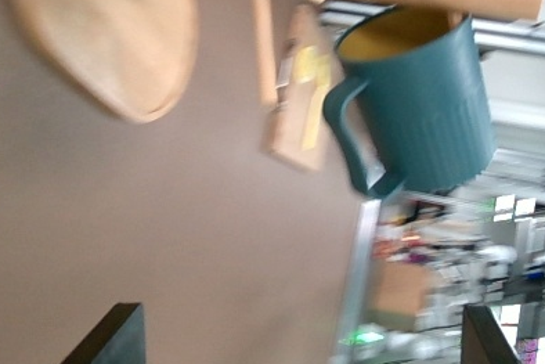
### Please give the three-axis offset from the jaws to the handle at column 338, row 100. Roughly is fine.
1 centimetre to the right, 6 centimetres up and 13 centimetres forward

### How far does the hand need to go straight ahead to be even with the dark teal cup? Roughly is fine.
13 centimetres

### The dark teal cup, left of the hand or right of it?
right

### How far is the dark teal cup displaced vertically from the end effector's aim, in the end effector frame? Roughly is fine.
7 centimetres up

